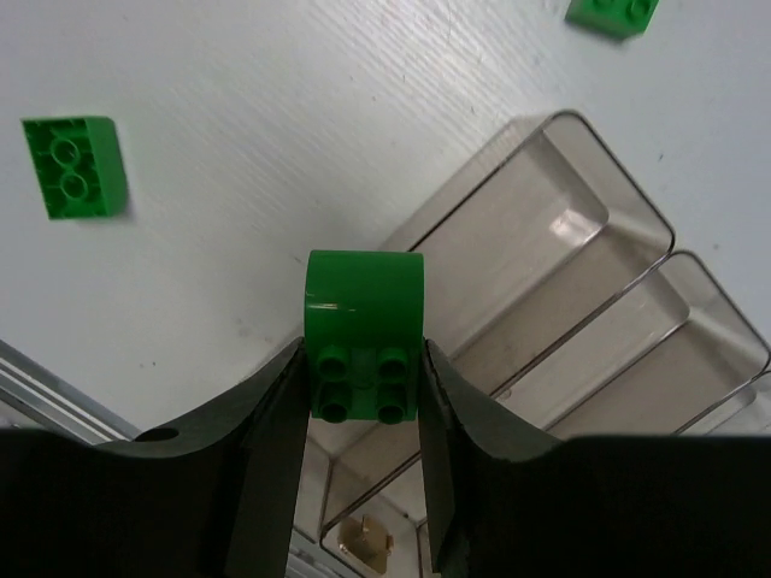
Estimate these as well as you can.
> Relative to where the green brick at pixel 619,18 is, is the green lego at pixel 363,295 farther from the lens or closer to it?
Closer
> So in this shot, is the green lego at pixel 363,295 right or left of the green brick at pixel 619,18?
Left
> Within the camera frame, is the green brick at pixel 619,18 situated up or down from the green lego at pixel 363,295?
Up
> Does the green lego at pixel 363,295 measure wider than 78 mm? Reply YES or NO.
NO
